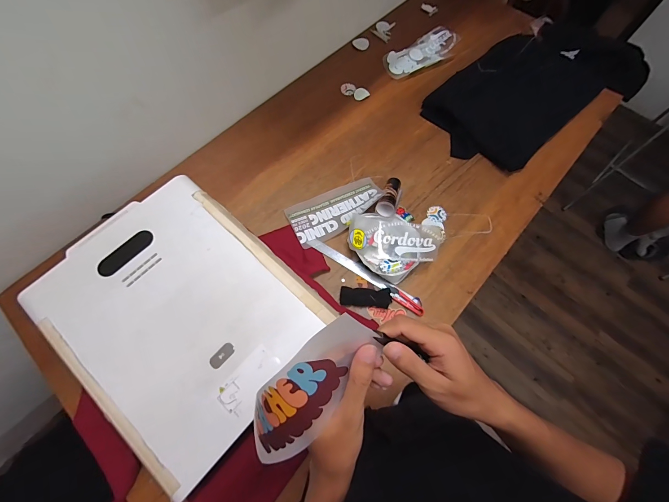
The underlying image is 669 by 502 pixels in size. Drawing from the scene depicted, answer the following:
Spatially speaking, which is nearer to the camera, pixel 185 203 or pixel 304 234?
pixel 185 203

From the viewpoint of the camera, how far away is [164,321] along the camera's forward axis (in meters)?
0.585

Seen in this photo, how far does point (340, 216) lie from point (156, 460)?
0.653m

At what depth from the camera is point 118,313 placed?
0.582m

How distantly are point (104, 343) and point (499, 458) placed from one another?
26.11 inches

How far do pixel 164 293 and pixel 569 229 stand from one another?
2066 millimetres

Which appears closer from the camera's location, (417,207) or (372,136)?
(417,207)

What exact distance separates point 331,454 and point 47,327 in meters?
0.626

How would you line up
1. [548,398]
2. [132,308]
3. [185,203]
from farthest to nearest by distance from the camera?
[548,398] > [185,203] > [132,308]

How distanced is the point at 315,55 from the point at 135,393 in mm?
1177

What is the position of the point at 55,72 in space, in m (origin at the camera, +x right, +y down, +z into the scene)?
(-0.675, -0.431, 0.725)

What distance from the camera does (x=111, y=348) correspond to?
1.834ft

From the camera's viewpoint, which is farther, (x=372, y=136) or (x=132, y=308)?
(x=372, y=136)

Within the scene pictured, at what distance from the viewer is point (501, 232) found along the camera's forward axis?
86.3 cm

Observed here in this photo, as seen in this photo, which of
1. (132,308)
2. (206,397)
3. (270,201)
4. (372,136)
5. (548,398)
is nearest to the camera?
(206,397)

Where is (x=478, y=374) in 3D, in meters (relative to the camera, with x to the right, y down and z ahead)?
(0.136, 0.116, 0.282)

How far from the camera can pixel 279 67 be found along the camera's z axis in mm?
1076

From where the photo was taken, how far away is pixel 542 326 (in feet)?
5.033

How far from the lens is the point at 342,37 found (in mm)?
1128

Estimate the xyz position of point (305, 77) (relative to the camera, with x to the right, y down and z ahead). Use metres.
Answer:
(-0.108, -0.650, 1.118)

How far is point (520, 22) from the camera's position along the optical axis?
45.72 inches

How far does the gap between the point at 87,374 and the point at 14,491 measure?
79.9cm

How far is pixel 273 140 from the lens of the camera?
990mm
